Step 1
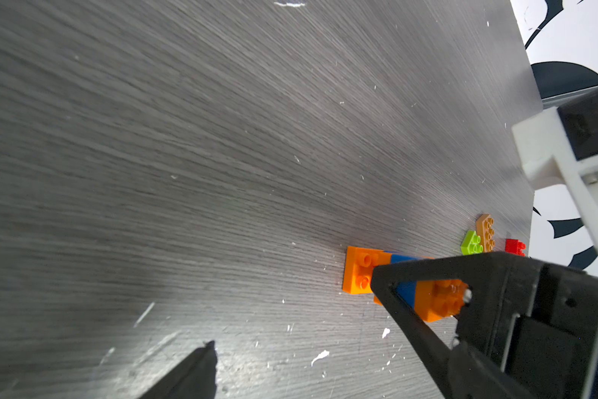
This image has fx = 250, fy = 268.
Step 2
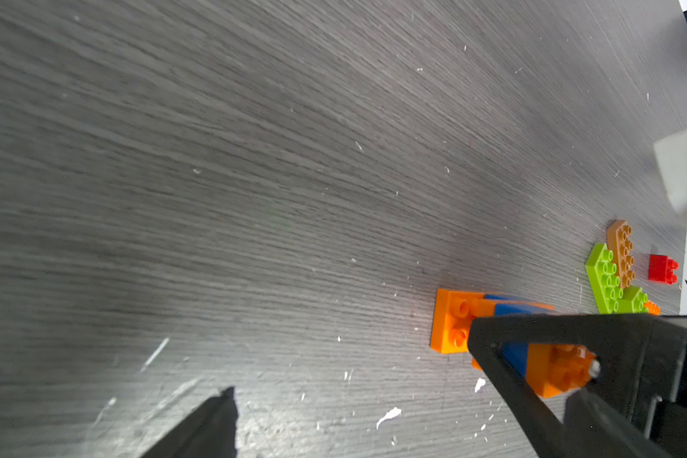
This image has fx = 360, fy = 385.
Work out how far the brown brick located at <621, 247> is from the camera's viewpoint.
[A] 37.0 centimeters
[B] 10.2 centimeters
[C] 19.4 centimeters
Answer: [A] 37.0 centimeters
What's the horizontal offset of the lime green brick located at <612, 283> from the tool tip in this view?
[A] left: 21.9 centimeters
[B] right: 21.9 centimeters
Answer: [B] right: 21.9 centimeters
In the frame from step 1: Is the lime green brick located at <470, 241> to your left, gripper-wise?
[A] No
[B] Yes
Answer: [A] No
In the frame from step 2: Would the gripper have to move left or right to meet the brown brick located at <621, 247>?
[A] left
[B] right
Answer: [B] right
